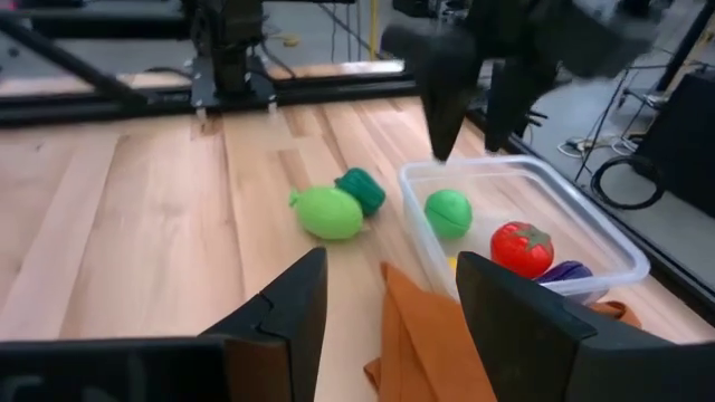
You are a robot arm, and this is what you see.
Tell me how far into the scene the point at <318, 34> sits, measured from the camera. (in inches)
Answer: 132.3 in.
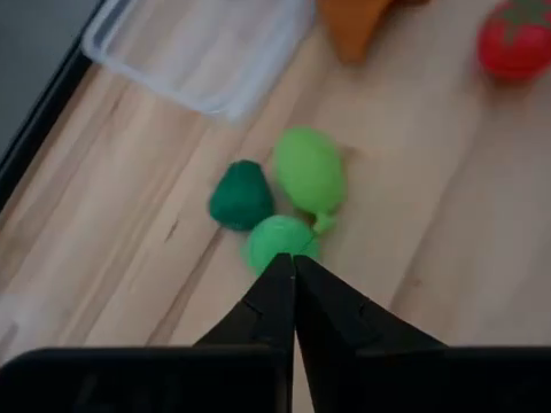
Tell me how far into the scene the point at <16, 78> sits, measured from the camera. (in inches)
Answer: 72.5 in.
